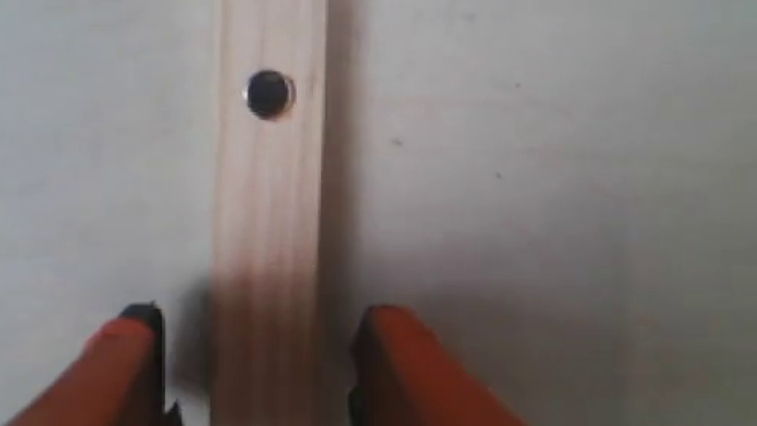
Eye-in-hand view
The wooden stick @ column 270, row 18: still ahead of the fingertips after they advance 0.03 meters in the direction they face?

No

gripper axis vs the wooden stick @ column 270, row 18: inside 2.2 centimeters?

No

